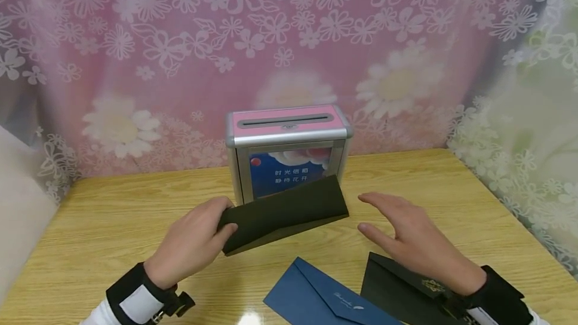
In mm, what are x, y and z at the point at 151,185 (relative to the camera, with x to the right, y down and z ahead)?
(-347, 65, 699)

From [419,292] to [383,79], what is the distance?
1.500 ft

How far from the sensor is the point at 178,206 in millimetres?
646

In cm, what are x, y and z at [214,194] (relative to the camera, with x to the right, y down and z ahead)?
(-18.5, 8.6, 69.7)

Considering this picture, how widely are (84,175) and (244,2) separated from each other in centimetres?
62.2

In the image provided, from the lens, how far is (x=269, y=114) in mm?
471

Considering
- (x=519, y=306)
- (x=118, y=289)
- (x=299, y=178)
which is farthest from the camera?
(x=299, y=178)

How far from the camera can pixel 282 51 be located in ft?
1.738

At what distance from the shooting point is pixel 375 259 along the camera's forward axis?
577 millimetres

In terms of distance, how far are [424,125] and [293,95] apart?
1.180 feet

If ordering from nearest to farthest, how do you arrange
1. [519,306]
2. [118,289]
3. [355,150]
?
[118,289]
[519,306]
[355,150]

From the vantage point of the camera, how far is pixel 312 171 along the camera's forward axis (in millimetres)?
509

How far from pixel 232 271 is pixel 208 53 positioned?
45.4 centimetres

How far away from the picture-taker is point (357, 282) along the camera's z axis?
54.0cm

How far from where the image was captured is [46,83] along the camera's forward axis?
48.8 cm

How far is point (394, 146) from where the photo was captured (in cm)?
79.9

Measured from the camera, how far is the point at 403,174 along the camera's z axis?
758 mm

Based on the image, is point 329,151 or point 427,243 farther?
point 329,151

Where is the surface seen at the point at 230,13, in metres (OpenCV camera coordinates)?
(-0.098, -0.277, 0.462)

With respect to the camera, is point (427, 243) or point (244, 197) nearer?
point (427, 243)

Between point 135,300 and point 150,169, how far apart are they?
46.3cm

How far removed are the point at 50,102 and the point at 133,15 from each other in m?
0.278

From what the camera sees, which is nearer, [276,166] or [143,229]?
[276,166]
